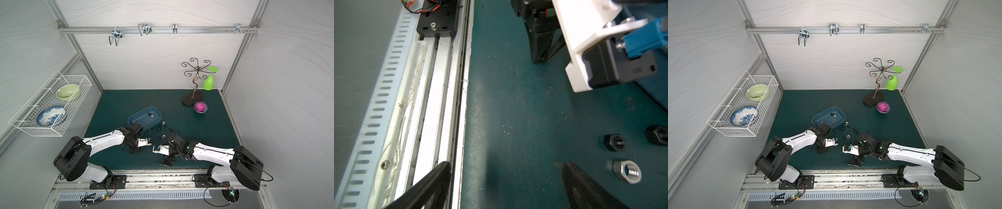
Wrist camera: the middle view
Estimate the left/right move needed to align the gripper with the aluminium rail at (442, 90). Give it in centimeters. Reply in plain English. To be in line with the aluminium rail at (442, 90), the fingertips should slide 10.2 centimeters to the left.
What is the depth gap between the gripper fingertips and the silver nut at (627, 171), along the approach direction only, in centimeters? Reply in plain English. Along the tool axis, the silver nut at (627, 171) sits beyond the tool tip by 4.2 centimeters.
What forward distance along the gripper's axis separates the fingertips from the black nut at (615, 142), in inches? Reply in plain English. In the pointing direction, the distance still to close between the jaws and the black nut at (615, 142) is 2.6 inches.
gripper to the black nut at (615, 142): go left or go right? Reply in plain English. Relative to the end effector, the black nut at (615, 142) falls on the right.
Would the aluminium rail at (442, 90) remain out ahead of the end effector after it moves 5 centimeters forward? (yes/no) Yes.
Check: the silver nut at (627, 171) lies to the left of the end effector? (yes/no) No.
